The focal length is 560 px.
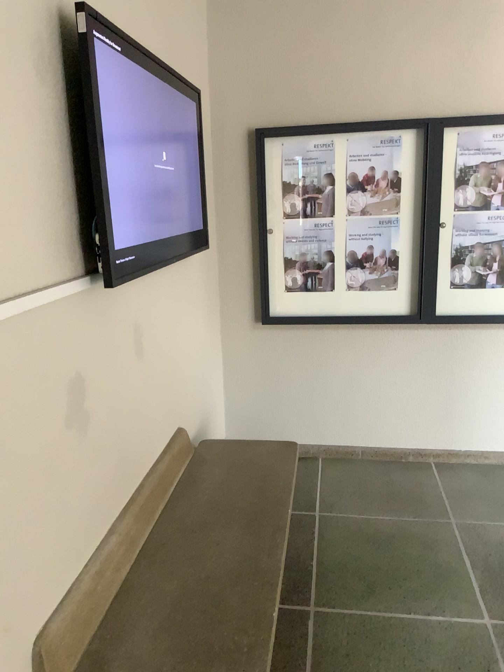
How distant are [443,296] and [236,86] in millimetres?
1681

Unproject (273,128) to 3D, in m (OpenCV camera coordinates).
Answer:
(0.12, -1.13, 3.15)

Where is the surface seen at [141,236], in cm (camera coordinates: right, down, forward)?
(-37, -31, 187)

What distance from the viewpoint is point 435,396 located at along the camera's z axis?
3.40 meters

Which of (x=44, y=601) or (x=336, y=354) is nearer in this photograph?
(x=44, y=601)

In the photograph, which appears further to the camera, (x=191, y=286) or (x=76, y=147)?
(x=191, y=286)

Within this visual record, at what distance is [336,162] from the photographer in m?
3.16

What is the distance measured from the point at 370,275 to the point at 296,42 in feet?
4.42

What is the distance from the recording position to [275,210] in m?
3.25

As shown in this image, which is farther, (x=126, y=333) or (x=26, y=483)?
(x=126, y=333)

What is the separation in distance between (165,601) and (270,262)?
2088 millimetres

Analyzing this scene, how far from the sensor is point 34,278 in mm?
1349

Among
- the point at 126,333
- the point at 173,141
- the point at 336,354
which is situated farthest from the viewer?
the point at 336,354

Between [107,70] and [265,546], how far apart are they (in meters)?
1.59

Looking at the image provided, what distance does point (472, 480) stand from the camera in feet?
10.4

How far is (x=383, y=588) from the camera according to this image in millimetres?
2338

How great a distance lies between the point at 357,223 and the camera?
3223mm

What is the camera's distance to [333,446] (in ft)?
11.7

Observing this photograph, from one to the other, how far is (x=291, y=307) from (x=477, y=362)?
1149mm

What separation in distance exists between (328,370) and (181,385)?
1146mm

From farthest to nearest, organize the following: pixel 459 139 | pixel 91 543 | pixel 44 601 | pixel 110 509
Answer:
pixel 459 139, pixel 110 509, pixel 91 543, pixel 44 601

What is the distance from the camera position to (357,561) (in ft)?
8.23

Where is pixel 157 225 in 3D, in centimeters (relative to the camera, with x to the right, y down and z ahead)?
(-34, -37, 201)
